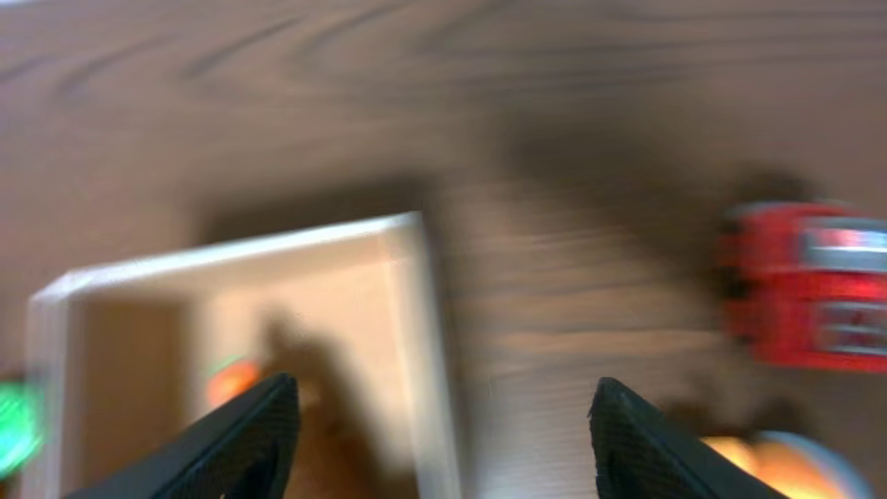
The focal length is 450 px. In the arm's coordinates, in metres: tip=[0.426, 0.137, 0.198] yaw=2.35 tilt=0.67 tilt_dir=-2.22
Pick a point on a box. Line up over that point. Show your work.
Box: pixel (306, 302)
Going straight down, the gripper lands at: (476, 373)
Error right in the image ≈ -0.116 m
Error up in the image ≈ 0.046 m
Image right, in the arm's axes = (cos(yaw), sin(yaw)) = (cos(2.35), sin(2.35)) = (-0.703, 0.711)
Image up, in the arm's axes = (-sin(yaw), cos(yaw)) = (-0.711, -0.703)
Move = error right × image right + error up × image up = -0.116 × (-0.703, 0.711) + 0.046 × (-0.711, -0.703) = (0.049, -0.115) m
Goal = tip + move = (0.426, 0.137) + (0.049, -0.115) = (0.475, 0.022) m
Distance to move = √(0.049² + (-0.115)²) = 0.125 m
Lined up before moving (within 0.02 m)? 0.125 ≥ 0.02, so no
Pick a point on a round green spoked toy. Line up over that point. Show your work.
Round green spoked toy: pixel (22, 430)
Going straight down, the gripper lands at: (476, 373)
Error right in the image ≈ -0.295 m
Error up in the image ≈ -0.039 m
Image right, in the arm's axes = (cos(yaw), sin(yaw)) = (cos(2.35), sin(2.35)) = (-0.703, 0.711)
Image up, in the arm's axes = (-sin(yaw), cos(yaw)) = (-0.711, -0.703)
Move = error right × image right + error up × image up = -0.295 × (-0.703, 0.711) + (-0.039) × (-0.711, -0.703) = (0.235, -0.182) m
Goal = tip + move = (0.426, 0.137) + (0.235, -0.182) = (0.661, -0.045) m
Distance to move = √(0.235² + (-0.182)²) = 0.297 m
Lined up before moving (within 0.02 m)? 0.297 ≥ 0.02, so no
